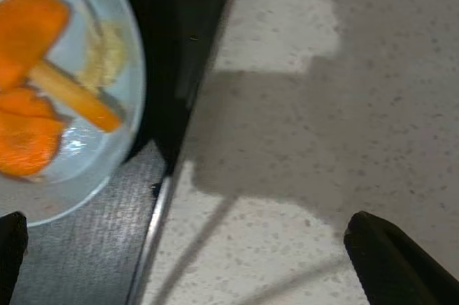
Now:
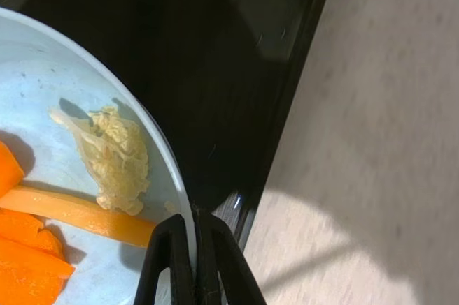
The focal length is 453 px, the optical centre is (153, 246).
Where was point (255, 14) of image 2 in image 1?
[181, 13]
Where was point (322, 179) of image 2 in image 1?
[244, 170]
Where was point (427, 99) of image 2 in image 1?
[339, 100]
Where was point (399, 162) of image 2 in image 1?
[315, 158]
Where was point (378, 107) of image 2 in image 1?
[294, 105]
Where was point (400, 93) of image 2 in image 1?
[314, 93]
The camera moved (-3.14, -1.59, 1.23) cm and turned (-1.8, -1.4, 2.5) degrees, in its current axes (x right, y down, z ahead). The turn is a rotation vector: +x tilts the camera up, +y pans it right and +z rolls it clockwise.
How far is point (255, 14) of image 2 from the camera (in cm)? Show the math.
Match in image 1: (181, 13)
Lens distortion: small
Without the rotation = (181, 13) rotated by (1.8, 1.4, -2.5) degrees = (182, -7)
Disparity in x = 182 - 255 = -73 px
Pixels from centre = 182 - 153 = 29 px
Depth = (focal length * move right - pixels from centre * move ahead) / disparity = (453 * (-3.14) - 29 * 1.23) / (-73) = (-1422.42 - 35.67) / (-73) = -1458.09 / (-73) = 20.0 cm
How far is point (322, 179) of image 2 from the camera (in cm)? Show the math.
Match in image 1: (244, 170)
Lens distortion: small
Without the rotation = (244, 170) rotated by (1.8, 1.4, -2.5) degrees = (252, 151)
Disparity in x = 252 - 322 = -70 px
Pixels from centre = 252 - 153 = 99 px
Depth = (focal length * move right - pixels from centre * move ahead) / disparity = (453 * (-3.14) - 99 * 1.23) / (-70) = (-1422.42 - 121.77) / (-70) = -1544.19 / (-70) = 22.1 cm
